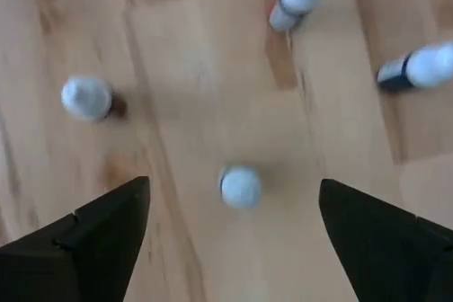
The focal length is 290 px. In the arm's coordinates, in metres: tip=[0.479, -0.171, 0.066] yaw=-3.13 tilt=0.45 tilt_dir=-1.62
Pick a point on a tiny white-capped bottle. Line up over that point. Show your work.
Tiny white-capped bottle: pixel (430, 66)
Where the gripper would land: (238, 191)
Gap right in the picture ≈ 0.088 m
Gap up in the picture ≈ 0.055 m
Picture right, in the arm's axes = (cos(yaw), sin(yaw)) = (cos(-3.13), sin(-3.13)) = (-1.000, -0.012)
Picture up, in the arm's axes = (-sin(yaw), cos(yaw)) = (0.012, -1.000)
Move = gap right × picture right + gap up × picture up = 0.088 × (-1.000, -0.012) + 0.055 × (0.012, -1.000) = (-0.087, -0.056) m
New position = tip + move = (0.479, -0.171) + (-0.087, -0.056) = (0.392, -0.227) m
Length of the move = √((-0.087)² + (-0.056)²) = 0.103 m
Already lined up (within 0.02 m)? 0.103 ≥ 0.02, so no
